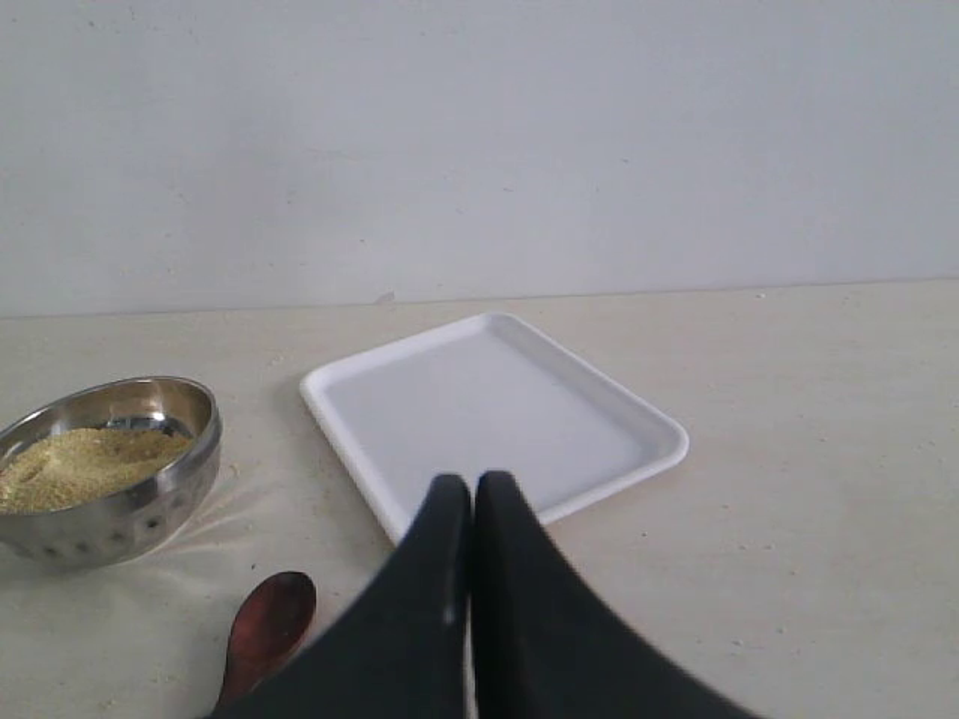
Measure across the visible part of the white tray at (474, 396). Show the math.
Physical span ≈ 19.8 cm
Edge pixels: (349, 471), (617, 384)
Span in the image = √((617 − 349)² + (471 − 384)²) = 282 px
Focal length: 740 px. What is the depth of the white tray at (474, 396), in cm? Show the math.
Distance from the camera = focal length × physical span ÷ span in the image = 740 × 19.8 ÷ 282 = 52.0 cm
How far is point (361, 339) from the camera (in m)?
0.66
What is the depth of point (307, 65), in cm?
62.7
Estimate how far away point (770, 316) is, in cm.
61.4
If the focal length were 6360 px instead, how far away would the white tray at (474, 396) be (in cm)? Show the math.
Distance from the camera = focal length × physical span ÷ span in the image = 6360 × 19.8 ÷ 282 = 446.6 cm
